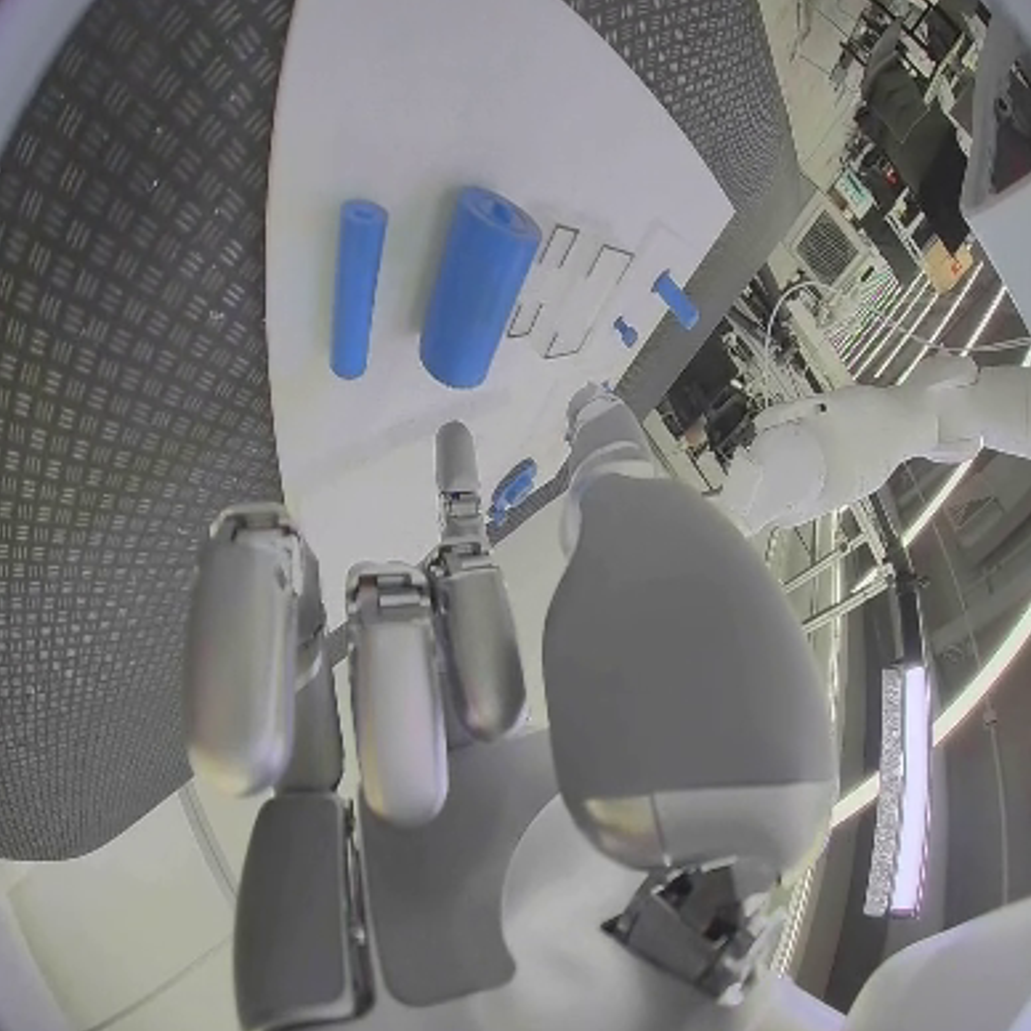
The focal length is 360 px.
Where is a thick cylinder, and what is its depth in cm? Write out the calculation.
Pixel: (476, 282)
Opposite edges: (436, 375), (506, 200)
Span in the image = √((506 - 436)² + (375 - 200)²) = 188 px
Actual span ≈ 6.0 cm
Depth = focal length × actual span / span in the image = 360 × 6.0 / 188 = 11.5 cm
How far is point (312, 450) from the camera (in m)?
0.144
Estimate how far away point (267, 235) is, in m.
0.072
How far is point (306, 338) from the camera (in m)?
0.105
